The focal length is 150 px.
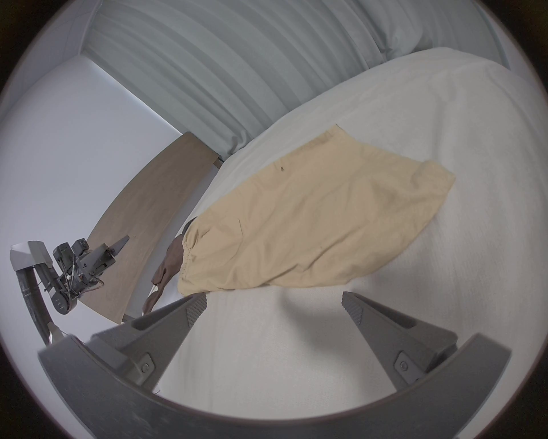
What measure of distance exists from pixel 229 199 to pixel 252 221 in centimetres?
8.3

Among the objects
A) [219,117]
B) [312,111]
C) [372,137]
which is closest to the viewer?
[372,137]

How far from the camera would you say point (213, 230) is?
0.341 metres

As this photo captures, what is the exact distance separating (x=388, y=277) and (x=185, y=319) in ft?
0.501

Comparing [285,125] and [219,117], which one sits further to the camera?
[219,117]

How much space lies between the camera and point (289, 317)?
0.146m

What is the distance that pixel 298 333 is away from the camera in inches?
5.06

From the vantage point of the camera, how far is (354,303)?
7.7cm

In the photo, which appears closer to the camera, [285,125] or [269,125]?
[285,125]

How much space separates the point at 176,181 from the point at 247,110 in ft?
2.489

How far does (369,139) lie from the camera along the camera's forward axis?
0.700 ft

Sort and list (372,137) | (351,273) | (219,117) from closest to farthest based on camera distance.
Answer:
(351,273) < (372,137) < (219,117)

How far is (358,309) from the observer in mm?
73

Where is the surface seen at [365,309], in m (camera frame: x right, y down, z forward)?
(0.052, 0.050, 0.067)

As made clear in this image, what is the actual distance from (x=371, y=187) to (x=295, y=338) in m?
0.171

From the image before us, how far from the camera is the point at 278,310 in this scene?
0.160 metres

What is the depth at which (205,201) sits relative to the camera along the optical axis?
80.2 cm

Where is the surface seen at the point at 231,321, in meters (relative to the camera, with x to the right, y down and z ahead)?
(-0.064, 0.156, 0.196)

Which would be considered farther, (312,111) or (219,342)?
(312,111)

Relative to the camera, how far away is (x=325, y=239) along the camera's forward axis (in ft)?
0.437

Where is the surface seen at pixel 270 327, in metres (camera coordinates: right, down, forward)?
(-0.004, 0.128, 0.152)

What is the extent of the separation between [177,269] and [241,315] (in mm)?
326

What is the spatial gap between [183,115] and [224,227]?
128.5 centimetres
